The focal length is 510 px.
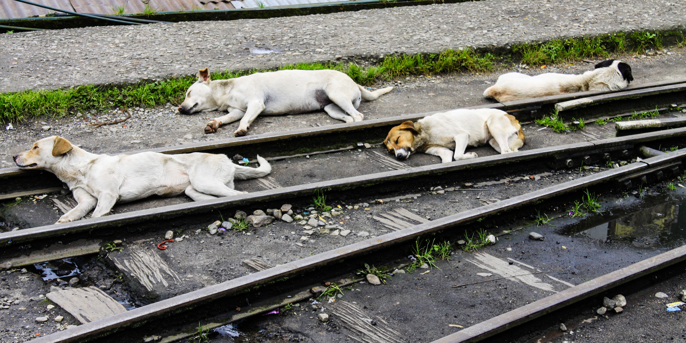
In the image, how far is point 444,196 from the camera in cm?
513

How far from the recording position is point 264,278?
136 inches

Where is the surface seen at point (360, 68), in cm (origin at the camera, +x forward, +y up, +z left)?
(836, 168, -28)

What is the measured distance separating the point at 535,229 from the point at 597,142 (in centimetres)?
179

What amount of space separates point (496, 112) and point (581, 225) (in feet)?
6.54

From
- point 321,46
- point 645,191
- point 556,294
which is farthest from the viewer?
point 321,46

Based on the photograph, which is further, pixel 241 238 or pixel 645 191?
pixel 645 191

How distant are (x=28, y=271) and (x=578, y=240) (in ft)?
15.0

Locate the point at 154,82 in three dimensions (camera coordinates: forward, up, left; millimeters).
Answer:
(7520, 1308, 2773)

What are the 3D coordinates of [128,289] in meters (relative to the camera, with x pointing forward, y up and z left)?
(3.84, -0.89, 1.62)

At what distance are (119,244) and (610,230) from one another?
4344mm

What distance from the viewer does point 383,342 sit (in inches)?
129

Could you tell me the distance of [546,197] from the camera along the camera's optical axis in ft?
15.5

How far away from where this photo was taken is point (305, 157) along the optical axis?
5.84 m

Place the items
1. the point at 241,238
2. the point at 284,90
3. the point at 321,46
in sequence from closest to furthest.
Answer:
1. the point at 241,238
2. the point at 284,90
3. the point at 321,46

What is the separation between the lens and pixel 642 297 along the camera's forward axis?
3643mm

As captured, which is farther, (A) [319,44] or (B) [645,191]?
(A) [319,44]

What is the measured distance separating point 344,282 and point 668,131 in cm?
469

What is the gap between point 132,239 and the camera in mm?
4305

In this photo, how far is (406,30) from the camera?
9.77 meters

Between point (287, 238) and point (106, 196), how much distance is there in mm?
1708

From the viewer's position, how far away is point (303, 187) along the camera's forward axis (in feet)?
15.8

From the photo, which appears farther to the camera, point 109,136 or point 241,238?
point 109,136
